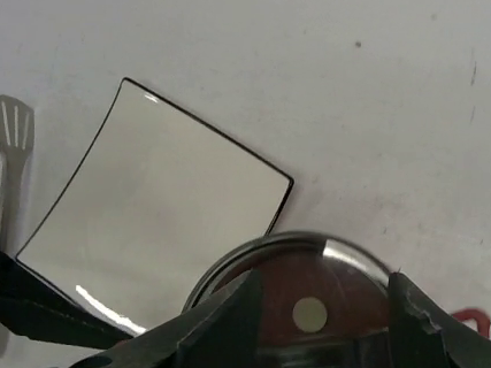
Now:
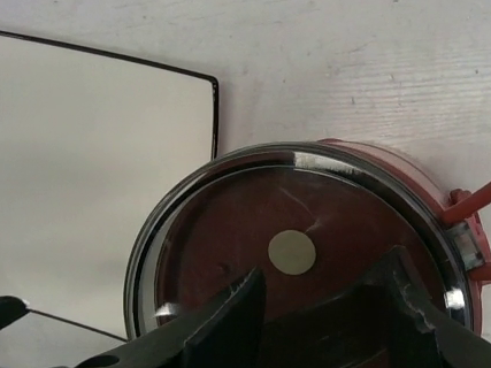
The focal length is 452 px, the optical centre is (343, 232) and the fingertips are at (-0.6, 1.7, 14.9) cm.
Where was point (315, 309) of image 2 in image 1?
[321, 347]
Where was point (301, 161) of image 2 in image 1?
[330, 247]
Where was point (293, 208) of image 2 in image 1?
[317, 282]
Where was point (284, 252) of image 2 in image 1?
[304, 313]
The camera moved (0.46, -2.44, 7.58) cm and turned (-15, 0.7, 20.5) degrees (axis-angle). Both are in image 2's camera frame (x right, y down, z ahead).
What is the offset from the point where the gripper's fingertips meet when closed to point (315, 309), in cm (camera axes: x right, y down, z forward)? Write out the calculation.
Same point in image 1: (321, 347)
Lens distortion: small
Without the rotation = (321, 347) rotated by (15, -0.7, -20.5) degrees = (336, 230)
Parallax in y = 230 - 309 = -79 px
Pixels from centre = 230 - 232 = -2 px
Depth = (focal length · move down - pixels from centre · move ahead) / parallax = (452 · (-2.44) - (-2) · 7.58) / (-79) = (-1102.88 - (-15.16)) / (-79) = -1087.72 / (-79) = 13.8 cm
Right of the camera = (x - centre x) · depth / focal length = (315 - 343) · 13.8 / 452 = -0.9 cm
Down from the camera = (y - centre y) · depth / focal length = (309 - 232) · 13.8 / 452 = 2.4 cm
From the fingertips = (right, down, depth) - fingertips = (-0.9, 2.4, 13.8) - (-0.6, 1.7, 14.9) = (-0.3, 0.7, -1.1) cm
Between the fingers? yes
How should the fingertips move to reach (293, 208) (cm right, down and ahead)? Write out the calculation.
Same point in image 1: (317, 282)
Lens distortion: small
Without the rotation = (317, 282) rotated by (15, -0.7, -20.5) degrees = (310, 172)
Parallax in y = 172 - 208 = -36 px
Pixels from centre = 172 - 232 = -60 px
Depth = (focal length · move down - pixels from centre · move ahead) / parallax = (452 · (-2.44) - (-60) · 7.58) / (-36) = (-1102.88 - (-454.8)) / (-36) = -648.08 / (-36) = 18.0 cm
Right of the camera = (x - centre x) · depth / focal length = (293 - 343) · 18.0 / 452 = -2.0 cm
Down from the camera = (y - centre y) · depth / focal length = (208 - 232) · 18.0 / 452 = -1.0 cm
From the fingertips = (right, down, depth) - fingertips = (-2.0, -1.0, 18.0) - (-0.6, 1.7, 14.9) = (-1.4, -2.7, 3.1) cm
Between the fingers? no
